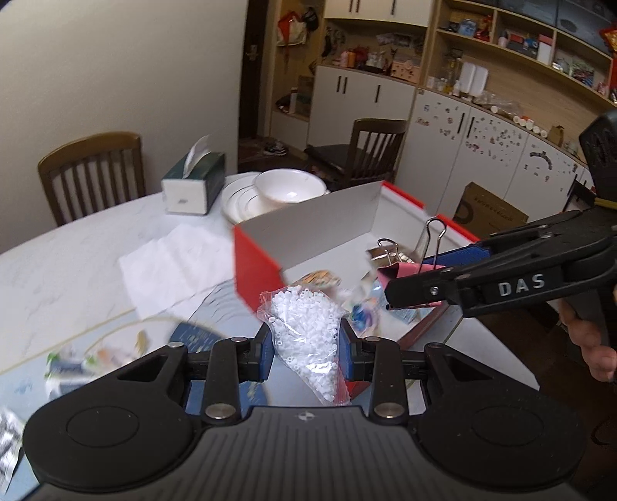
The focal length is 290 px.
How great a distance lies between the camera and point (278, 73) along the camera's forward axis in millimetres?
2645

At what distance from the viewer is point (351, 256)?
47.2 cm

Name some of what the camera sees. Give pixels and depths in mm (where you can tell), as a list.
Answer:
- red box [257, 266]: 304 mm
- pink clip [397, 270]

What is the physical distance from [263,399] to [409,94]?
6.748 feet

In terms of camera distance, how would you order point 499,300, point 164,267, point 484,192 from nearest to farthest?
point 499,300
point 164,267
point 484,192

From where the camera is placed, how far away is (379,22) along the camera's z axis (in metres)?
1.627

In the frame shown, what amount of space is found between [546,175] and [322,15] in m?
2.474

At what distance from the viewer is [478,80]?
1452 millimetres

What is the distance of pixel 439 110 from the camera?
1586 mm

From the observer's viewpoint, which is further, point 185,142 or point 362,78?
point 362,78

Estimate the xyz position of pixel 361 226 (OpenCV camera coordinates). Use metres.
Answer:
(0.097, -0.053, 0.503)

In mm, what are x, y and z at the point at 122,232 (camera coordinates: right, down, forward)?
(-334, -44, 448)

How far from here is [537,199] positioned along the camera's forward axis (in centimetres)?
129.5

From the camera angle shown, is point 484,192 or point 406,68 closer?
point 484,192

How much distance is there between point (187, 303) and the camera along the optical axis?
0.356m

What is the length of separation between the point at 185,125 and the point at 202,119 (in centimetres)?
8.4

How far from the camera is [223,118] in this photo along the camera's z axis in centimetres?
119.6

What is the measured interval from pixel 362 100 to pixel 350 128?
10.43 inches
